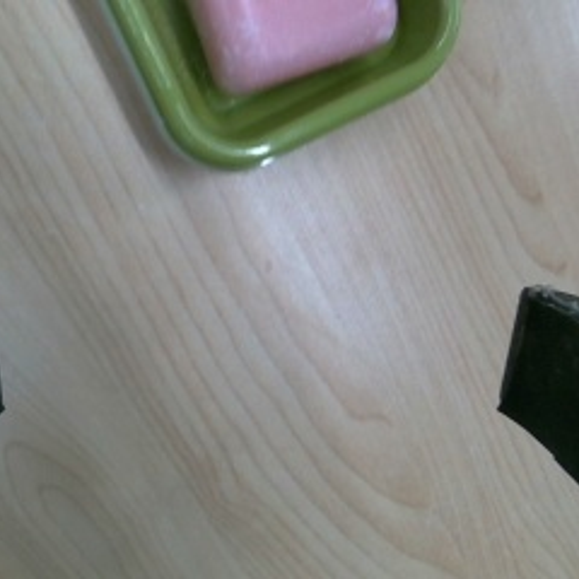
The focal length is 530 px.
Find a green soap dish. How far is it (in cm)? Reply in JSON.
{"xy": [235, 131], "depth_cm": 14.5}
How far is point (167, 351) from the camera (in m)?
0.19
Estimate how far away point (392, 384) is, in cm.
20.5
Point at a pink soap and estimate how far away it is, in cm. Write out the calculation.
Location: (273, 39)
Opposite edges: (206, 47), (375, 47)
Size in the image = 375 - 206 = 169 px
Actual size ≈ 4.6 cm
Distance = focal length * actual size / size in the image = 530 * 4.6 / 169 = 14.4 cm
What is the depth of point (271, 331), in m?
0.19
